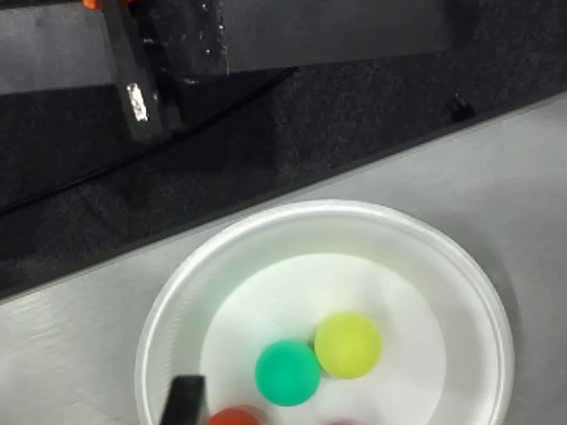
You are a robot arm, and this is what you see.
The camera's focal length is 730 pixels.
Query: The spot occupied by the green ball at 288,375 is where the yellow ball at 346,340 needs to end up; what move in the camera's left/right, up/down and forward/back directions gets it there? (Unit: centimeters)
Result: left 3.3, down 2.1, forward 0.6
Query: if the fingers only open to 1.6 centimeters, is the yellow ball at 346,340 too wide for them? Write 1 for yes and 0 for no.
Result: 1
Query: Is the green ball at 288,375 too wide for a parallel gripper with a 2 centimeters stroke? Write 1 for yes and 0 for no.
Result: 1
